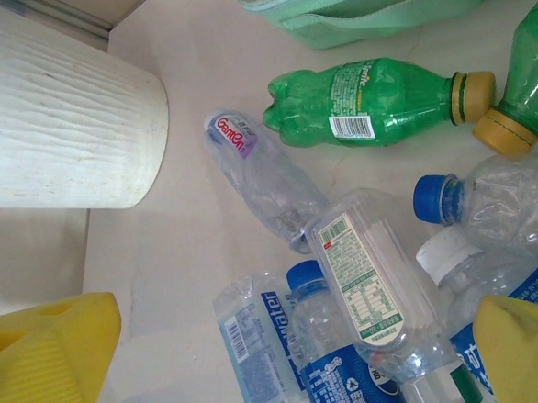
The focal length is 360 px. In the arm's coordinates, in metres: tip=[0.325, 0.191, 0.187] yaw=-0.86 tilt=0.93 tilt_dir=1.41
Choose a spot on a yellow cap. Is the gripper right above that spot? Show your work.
Yellow cap: at (502, 134)
Going straight down, the gripper lands at: (458, 282)
Error right in the image: about 0.028 m
Error up in the image: about 0.076 m
Image right, in the arm's axes = (cos(yaw), sin(yaw)) = (cos(-0.86), sin(-0.86)) = (0.652, -0.758)
Image up, in the arm's axes = (-sin(yaw), cos(yaw)) = (0.758, 0.652)
Move = error right * image right + error up * image up = 0.028 * (0.652, -0.758) + 0.076 * (0.758, 0.652) = (0.076, 0.028) m
New position = tip + move = (0.325, 0.191) + (0.076, 0.028) = (0.401, 0.219) m
Length of the move = sqrt(0.076^2 + 0.028^2) = 0.081 m
Lined up (within 0.02 m)? 0.081 >= 0.02, so no
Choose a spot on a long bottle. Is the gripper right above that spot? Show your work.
Long bottle: at (523, 206)
Going straight down, the gripper lands at: (458, 282)
Error right in the image: about 0.036 m
Error up in the image: about 0.037 m
Image right, in the arm's axes = (cos(yaw), sin(yaw)) = (cos(-0.86), sin(-0.86)) = (0.652, -0.758)
Image up, in the arm's axes = (-sin(yaw), cos(yaw)) = (0.758, 0.652)
Move = error right * image right + error up * image up = 0.036 * (0.652, -0.758) + 0.037 * (0.758, 0.652) = (0.052, -0.003) m
New position = tip + move = (0.325, 0.191) + (0.052, -0.003) = (0.377, 0.188) m
Length of the move = sqrt(0.052^2 + (-0.003)^2) = 0.052 m
Lined up (within 0.02 m)? 0.052 >= 0.02, so no
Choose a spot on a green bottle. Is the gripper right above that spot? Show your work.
Green bottle: at (376, 102)
Going straight down, the gripper lands at: (458, 282)
Error right in the image: about -0.036 m
Error up in the image: about 0.107 m
Image right, in the arm's axes = (cos(yaw), sin(yaw)) = (cos(-0.86), sin(-0.86)) = (0.652, -0.758)
Image up, in the arm's axes = (-sin(yaw), cos(yaw)) = (0.758, 0.652)
Move = error right * image right + error up * image up = -0.036 * (0.652, -0.758) + 0.107 * (0.758, 0.652) = (0.058, 0.097) m
New position = tip + move = (0.325, 0.191) + (0.058, 0.097) = (0.383, 0.288) m
Length of the move = sqrt(0.058^2 + 0.097^2) = 0.113 m
Lined up (within 0.02 m)? 0.113 >= 0.02, so no
